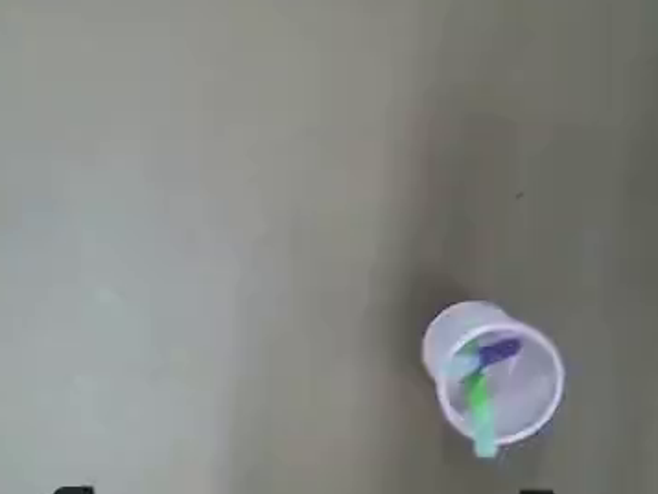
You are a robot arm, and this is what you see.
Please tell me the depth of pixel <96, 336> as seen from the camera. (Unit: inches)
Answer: about 23.3 inches
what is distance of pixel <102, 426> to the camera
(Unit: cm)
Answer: about 60.1 centimetres
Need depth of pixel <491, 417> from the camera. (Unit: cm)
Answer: about 51.9 centimetres
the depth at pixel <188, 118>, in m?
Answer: about 0.571 metres
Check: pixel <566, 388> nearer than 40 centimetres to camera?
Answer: nope
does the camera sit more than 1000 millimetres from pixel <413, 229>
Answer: nope
